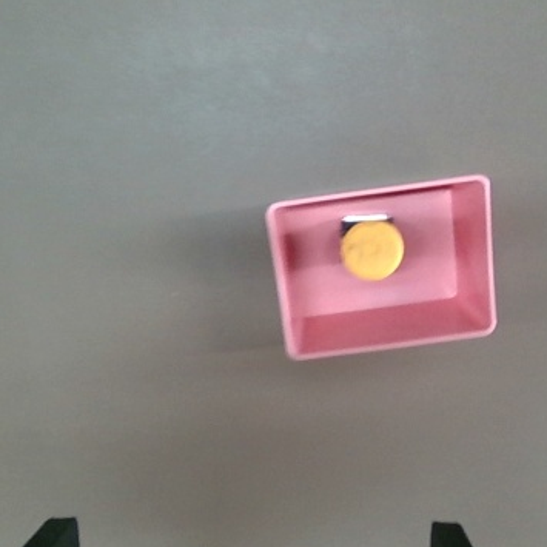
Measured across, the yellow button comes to 4 cm.
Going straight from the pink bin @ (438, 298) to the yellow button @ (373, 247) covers 12 cm.
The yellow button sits 38 cm from the camera.
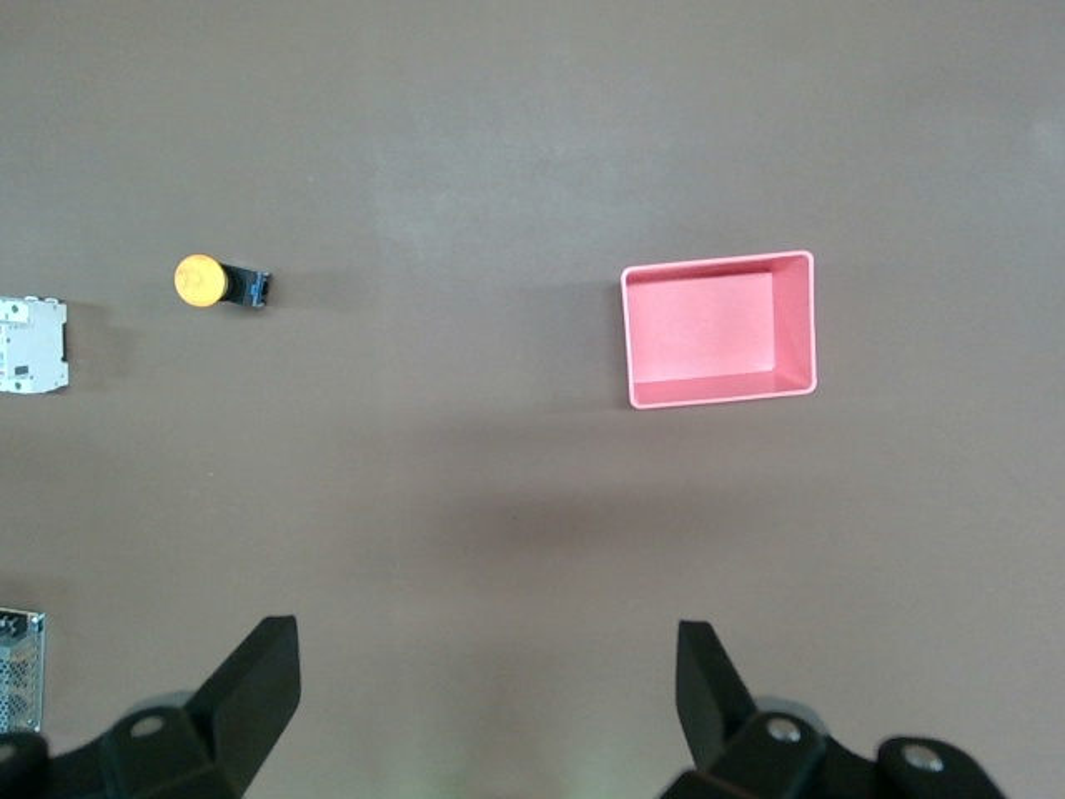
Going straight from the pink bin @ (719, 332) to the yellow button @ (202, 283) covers 42 cm.
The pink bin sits 55 cm from the camera.
